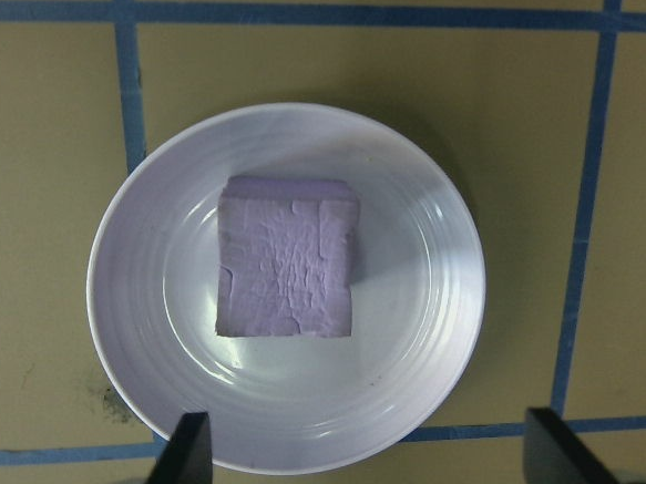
Determine whether the surface at (101, 319) is located at a distance greater than 0.14 m from the camera. Yes or no? Yes.
In the actual world, the surface at (282, 167) is how far from the light purple block near (288, 258)? (in meters) Use a full sentence. Measured in 3D, the distance from the surface at (282, 167) to the light purple block near (288, 258) is 0.052 m.
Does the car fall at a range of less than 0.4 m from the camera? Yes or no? I don't see the car anywhere in the frame.
the depth at the lavender plate near (408, 380)? (in meters) Use a full sentence. The lavender plate near (408, 380) appears at a camera distance of 0.293 m.
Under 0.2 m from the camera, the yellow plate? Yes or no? No yellow plate in view, so I can't say.
